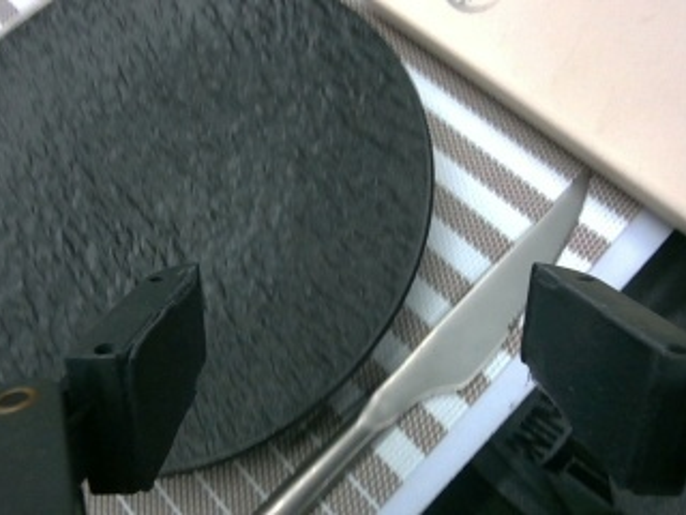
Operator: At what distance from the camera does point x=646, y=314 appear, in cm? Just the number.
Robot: 7.7
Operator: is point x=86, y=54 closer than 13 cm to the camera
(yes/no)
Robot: no
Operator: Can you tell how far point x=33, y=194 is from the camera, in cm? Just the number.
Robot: 18.7
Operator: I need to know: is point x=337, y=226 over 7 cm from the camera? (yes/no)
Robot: yes
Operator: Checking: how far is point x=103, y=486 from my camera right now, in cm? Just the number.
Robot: 6.7
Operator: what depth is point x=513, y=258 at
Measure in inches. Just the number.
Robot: 6.9
